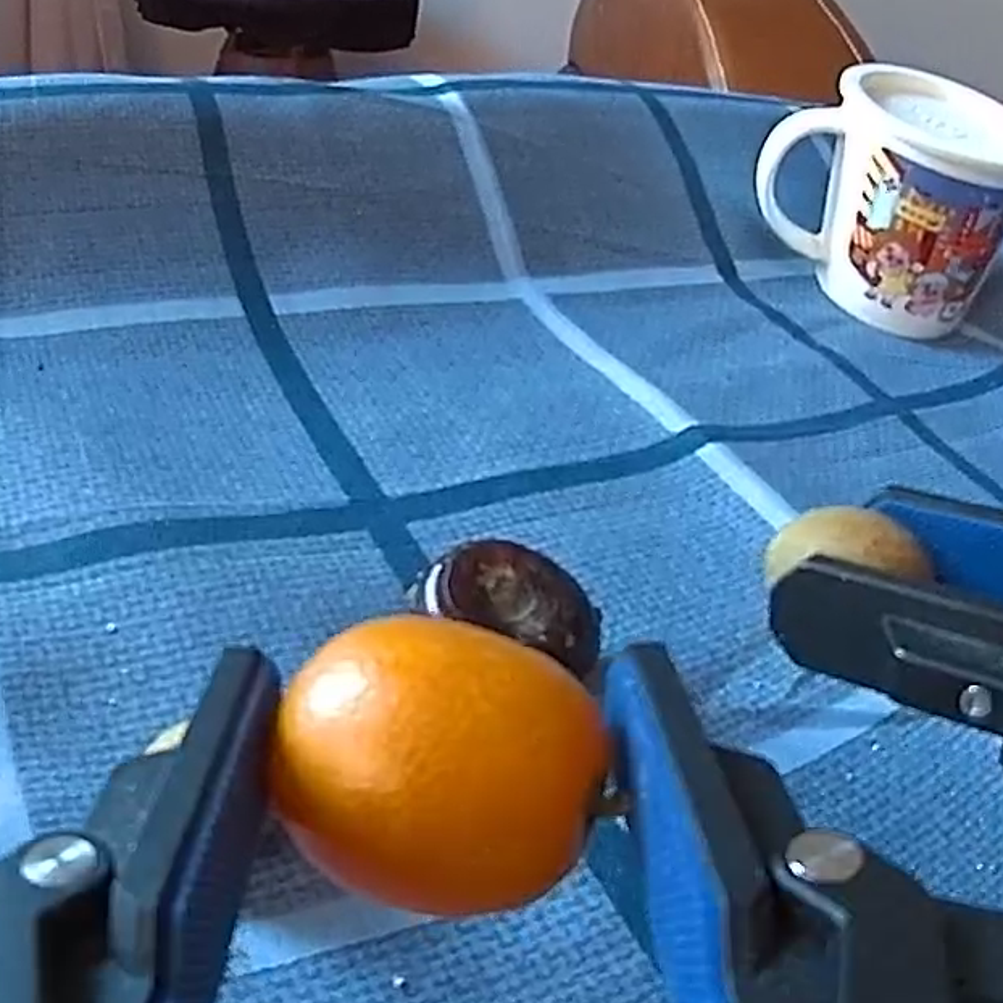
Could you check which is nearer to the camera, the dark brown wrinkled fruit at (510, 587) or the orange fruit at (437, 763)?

The orange fruit, I think.

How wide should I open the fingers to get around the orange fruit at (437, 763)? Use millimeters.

About 36 mm.

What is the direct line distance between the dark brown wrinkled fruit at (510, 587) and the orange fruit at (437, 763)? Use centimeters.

~10.3 cm

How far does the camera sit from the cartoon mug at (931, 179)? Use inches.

Depth: 13.8 in.

